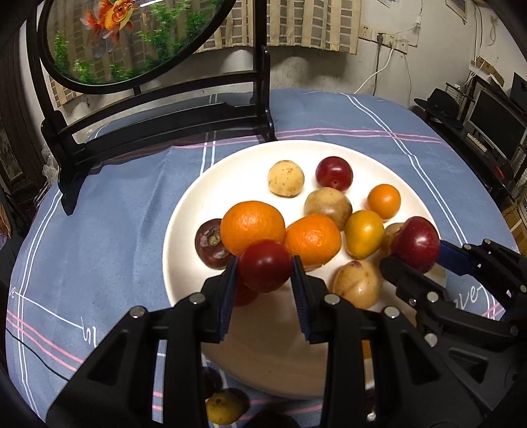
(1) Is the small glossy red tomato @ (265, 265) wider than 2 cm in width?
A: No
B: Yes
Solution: B
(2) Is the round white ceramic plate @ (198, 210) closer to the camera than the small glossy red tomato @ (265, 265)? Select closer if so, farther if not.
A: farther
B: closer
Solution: A
